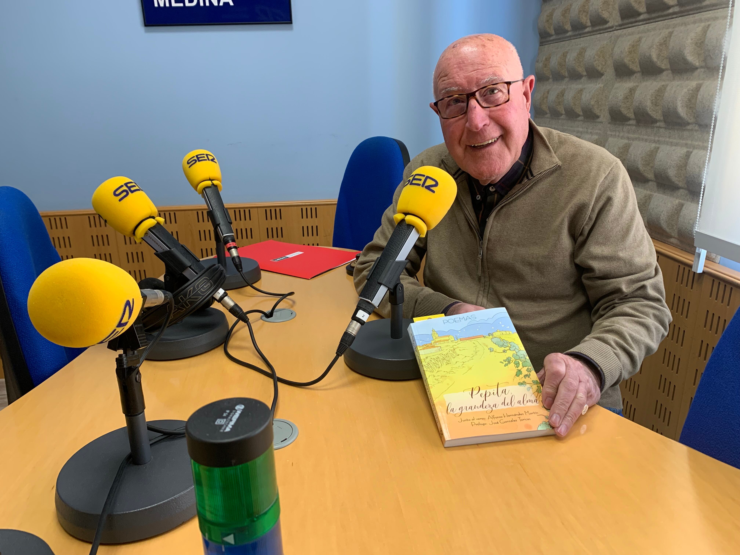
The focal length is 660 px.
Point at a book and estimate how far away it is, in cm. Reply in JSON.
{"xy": [479, 378], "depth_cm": 83.1}
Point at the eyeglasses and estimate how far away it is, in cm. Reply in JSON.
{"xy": [480, 96], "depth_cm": 108.3}
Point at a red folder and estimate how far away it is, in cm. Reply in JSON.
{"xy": [297, 258], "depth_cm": 149.2}
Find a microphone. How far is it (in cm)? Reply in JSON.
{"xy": [408, 229], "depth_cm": 86.4}
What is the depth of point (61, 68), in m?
1.94
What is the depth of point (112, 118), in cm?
200.6
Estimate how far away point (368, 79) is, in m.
2.07
